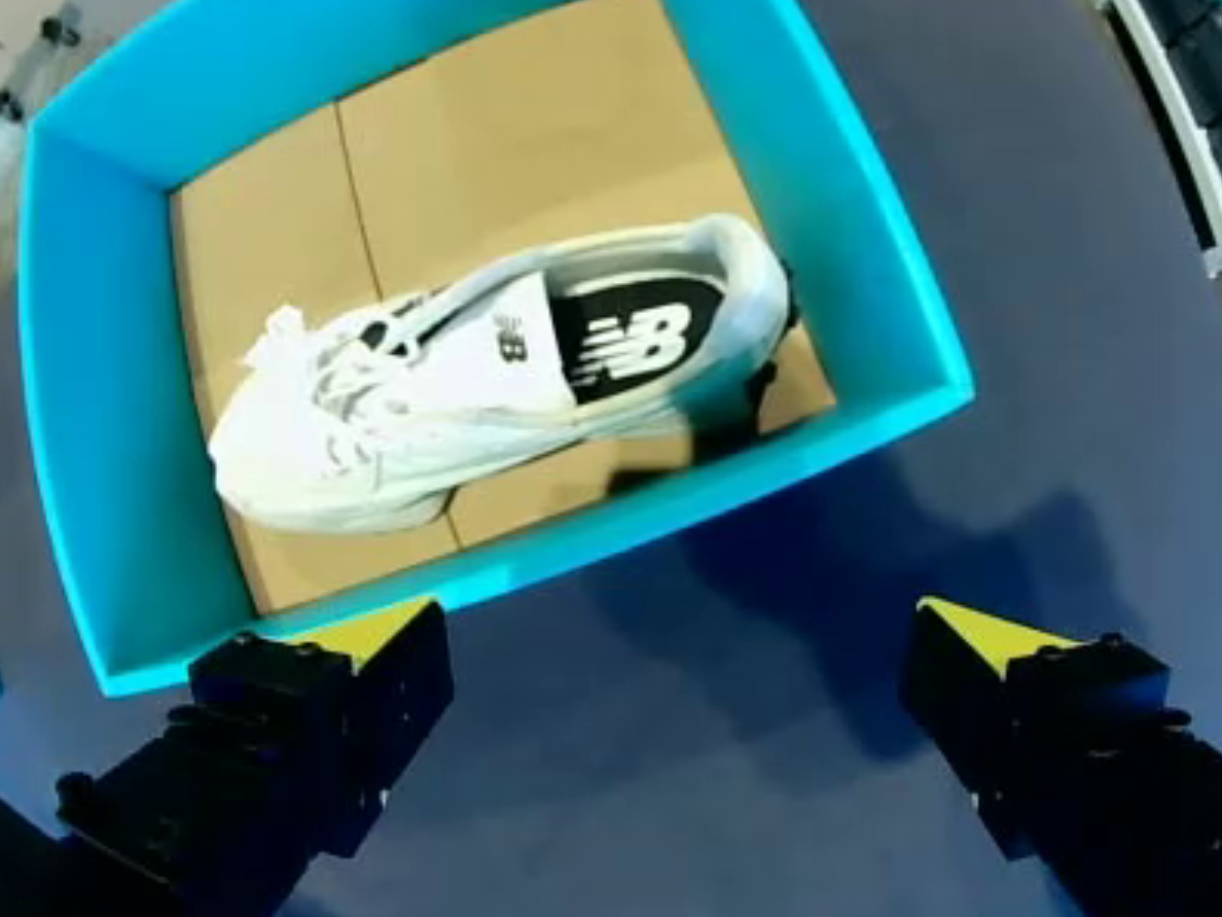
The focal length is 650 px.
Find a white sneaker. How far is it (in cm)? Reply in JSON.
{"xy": [353, 424], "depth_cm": 23.8}
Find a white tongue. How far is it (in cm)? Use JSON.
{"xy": [498, 356], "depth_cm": 23.0}
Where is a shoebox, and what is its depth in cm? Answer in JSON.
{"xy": [430, 84], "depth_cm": 34.2}
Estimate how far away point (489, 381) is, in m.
0.23
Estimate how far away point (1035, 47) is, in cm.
37.2
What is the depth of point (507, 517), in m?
0.32
